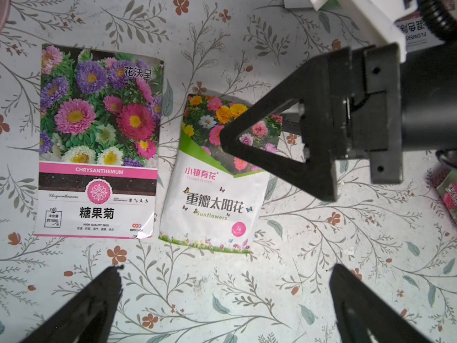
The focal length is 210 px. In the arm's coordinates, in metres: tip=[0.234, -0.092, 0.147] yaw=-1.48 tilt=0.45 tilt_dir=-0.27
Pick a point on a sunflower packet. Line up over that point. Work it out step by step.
Sunflower packet: at (213, 203)
Going straight down, the gripper lands at: (199, 200)
Error right in the image ≈ 0.015 m
Error up in the image ≈ -0.004 m
Image right, in the arm's axes = (cos(yaw), sin(yaw)) = (cos(-1.48), sin(-1.48)) = (0.091, -0.996)
Image up, in the arm's axes = (-sin(yaw), cos(yaw)) = (0.996, 0.091)
Move = error right · image right + error up · image up = 0.015 · (0.091, -0.996) + (-0.004) · (0.996, 0.091) = (-0.003, -0.015) m
Target = tip + move = (0.234, -0.092) + (-0.003, -0.015) = (0.231, -0.107) m
Length of the move = √((-0.003)² + (-0.015)²) = 0.015 m
Lined up to begin with (within 0.02 m)? 0.015 < 0.02, so yes
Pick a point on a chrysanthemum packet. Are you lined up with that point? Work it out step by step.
Chrysanthemum packet: at (97, 151)
Going straight down, the gripper lands at: (199, 200)
Error right in the image ≈ -0.103 m
Error up in the image ≈ 0.051 m
Image right, in the arm's axes = (cos(yaw), sin(yaw)) = (cos(-1.48), sin(-1.48)) = (0.091, -0.996)
Image up, in the arm's axes = (-sin(yaw), cos(yaw)) = (0.996, 0.091)
Move = error right · image right + error up · image up = -0.103 · (0.091, -0.996) + 0.051 · (0.996, 0.091) = (0.041, 0.107) m
Target = tip + move = (0.234, -0.092) + (0.041, 0.107) = (0.275, 0.015) m
Length of the move = √(0.041² + 0.107²) = 0.115 m
Lined up (within 0.02 m)? 0.115 ≥ 0.02, so no
